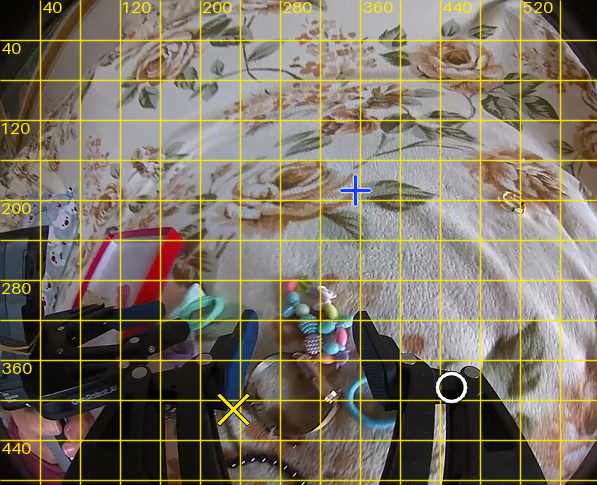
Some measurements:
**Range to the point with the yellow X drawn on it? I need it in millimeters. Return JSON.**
{"value_mm": 129}

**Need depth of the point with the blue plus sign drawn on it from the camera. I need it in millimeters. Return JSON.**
{"value_mm": 205}

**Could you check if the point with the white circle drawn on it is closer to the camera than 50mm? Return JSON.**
{"value": false}

